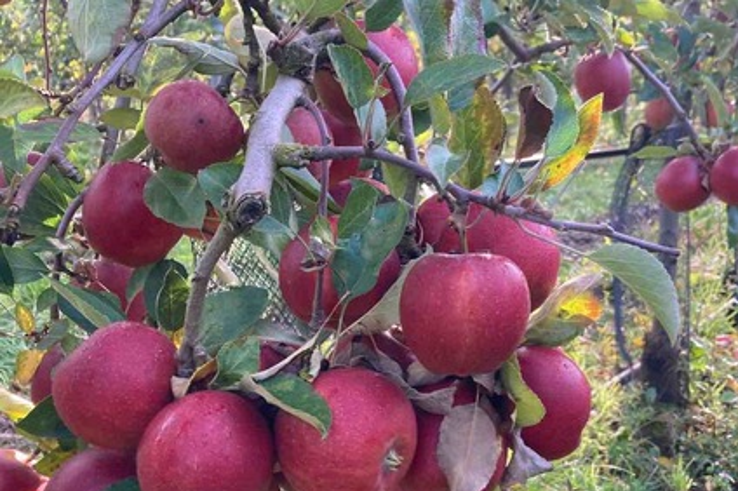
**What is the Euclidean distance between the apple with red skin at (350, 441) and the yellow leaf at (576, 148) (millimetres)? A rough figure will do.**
233 millimeters

